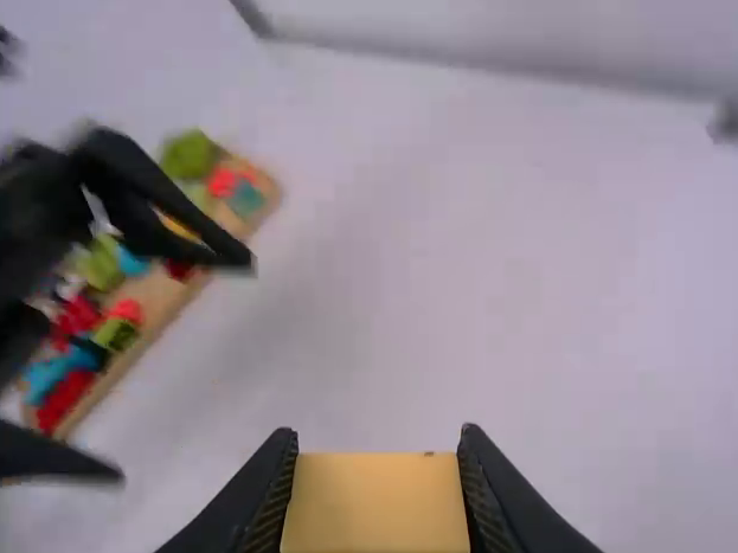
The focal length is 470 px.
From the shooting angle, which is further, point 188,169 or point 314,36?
point 314,36

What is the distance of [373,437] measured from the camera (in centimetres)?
31.3

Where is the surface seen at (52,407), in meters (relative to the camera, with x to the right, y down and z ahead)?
(-0.332, 0.138, 0.485)

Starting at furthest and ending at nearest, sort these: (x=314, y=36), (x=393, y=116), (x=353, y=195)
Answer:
(x=314, y=36), (x=393, y=116), (x=353, y=195)

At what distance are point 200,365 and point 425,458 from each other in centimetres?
40.2

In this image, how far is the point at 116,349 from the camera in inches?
19.82

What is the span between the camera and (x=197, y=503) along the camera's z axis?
1.168ft

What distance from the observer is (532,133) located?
0.406m

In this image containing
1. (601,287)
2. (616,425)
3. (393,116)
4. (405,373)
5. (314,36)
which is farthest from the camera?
(314,36)

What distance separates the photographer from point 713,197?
294mm

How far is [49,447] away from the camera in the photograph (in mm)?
141

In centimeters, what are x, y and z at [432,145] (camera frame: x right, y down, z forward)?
(6.4, -13.1, 46.4)

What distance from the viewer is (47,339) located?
0.657ft

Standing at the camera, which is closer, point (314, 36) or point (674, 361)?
point (674, 361)

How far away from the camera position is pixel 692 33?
0.303 meters

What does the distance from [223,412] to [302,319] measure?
104 mm

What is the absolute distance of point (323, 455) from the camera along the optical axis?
8.8 cm

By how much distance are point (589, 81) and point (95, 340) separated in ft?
1.804

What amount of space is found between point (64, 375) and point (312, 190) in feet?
1.080

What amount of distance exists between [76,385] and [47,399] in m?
0.032

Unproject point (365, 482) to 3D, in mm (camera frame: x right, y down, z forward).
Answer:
(-1, 38, 86)

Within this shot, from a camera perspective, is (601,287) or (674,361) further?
(601,287)

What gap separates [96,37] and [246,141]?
0.836ft
